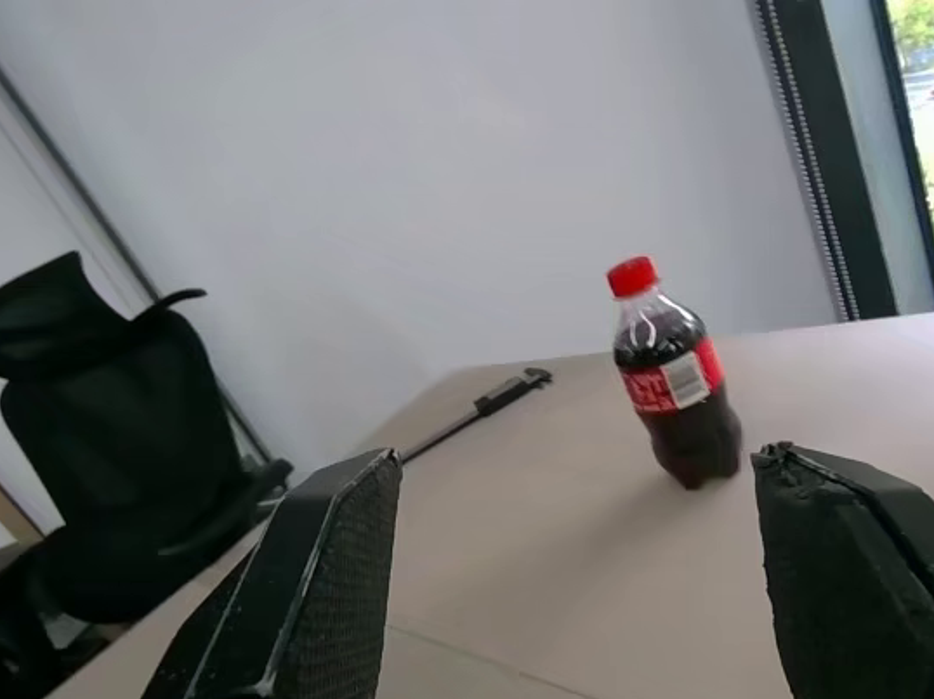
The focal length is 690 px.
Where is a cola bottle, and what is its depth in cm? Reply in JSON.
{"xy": [664, 351], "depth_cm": 41.4}
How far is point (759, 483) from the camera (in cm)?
10.1
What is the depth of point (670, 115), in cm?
79.9
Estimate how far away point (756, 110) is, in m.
0.747
